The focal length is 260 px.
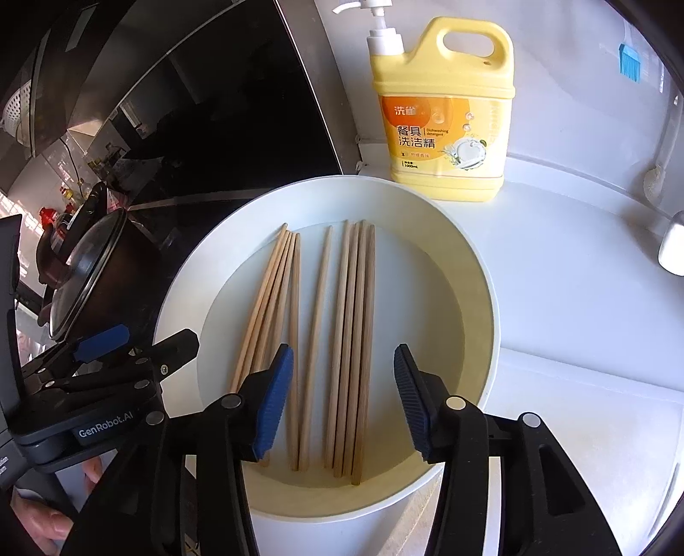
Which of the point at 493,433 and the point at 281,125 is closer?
the point at 493,433

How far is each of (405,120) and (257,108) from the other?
0.591 ft

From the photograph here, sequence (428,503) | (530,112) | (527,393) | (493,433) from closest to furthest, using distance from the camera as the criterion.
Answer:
(493,433)
(428,503)
(527,393)
(530,112)

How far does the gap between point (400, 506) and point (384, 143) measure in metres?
0.416

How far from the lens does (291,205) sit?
0.267 meters

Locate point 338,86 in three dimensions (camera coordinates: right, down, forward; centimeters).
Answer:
(-0.7, -25.9, 25.8)

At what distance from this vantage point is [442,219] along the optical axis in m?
0.188

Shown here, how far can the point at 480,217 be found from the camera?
269 millimetres

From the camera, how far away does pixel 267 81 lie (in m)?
0.215

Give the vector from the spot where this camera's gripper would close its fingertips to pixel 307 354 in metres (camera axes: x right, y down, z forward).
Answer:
(-0.032, 0.017, 0.090)

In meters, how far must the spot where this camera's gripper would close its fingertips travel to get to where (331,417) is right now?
0.083

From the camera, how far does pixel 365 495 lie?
0.127m

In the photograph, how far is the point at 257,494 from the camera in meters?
0.137

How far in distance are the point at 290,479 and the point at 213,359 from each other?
140 millimetres

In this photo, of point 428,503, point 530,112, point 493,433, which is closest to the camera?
point 493,433

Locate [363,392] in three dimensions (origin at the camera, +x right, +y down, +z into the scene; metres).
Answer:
(0.015, 0.077, 0.190)

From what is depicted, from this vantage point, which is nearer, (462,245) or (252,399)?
(252,399)

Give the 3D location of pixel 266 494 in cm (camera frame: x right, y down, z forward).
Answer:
(-5.5, 14.3, 13.9)

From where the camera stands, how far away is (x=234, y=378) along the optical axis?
21.5cm

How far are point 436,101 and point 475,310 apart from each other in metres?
0.186

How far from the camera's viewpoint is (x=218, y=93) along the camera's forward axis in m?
0.237

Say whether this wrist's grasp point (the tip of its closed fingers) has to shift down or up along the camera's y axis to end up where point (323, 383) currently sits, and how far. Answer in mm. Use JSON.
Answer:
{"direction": "down", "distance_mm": 37}

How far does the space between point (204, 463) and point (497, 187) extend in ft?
1.109

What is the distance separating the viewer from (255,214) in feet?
0.867

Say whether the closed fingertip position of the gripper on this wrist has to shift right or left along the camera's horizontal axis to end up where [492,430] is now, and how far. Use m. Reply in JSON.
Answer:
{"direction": "right", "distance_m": 0.046}

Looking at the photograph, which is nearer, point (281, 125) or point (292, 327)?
point (292, 327)

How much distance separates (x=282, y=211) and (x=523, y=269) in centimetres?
26.3
